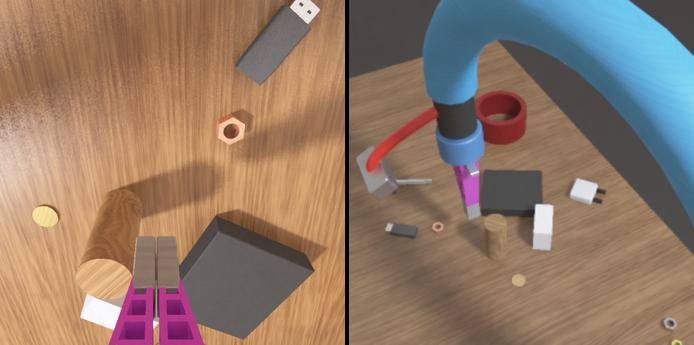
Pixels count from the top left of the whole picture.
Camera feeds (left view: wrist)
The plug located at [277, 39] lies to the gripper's right.
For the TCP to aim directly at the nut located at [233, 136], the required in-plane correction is 5.1 centimeters right and 4.1 centimeters up.
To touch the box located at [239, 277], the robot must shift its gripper 6.6 centimeters right, 7.2 centimeters down and 5.4 centimeters forward.
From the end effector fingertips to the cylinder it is 2.9 centimeters.
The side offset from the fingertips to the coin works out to 8.7 centimeters left.
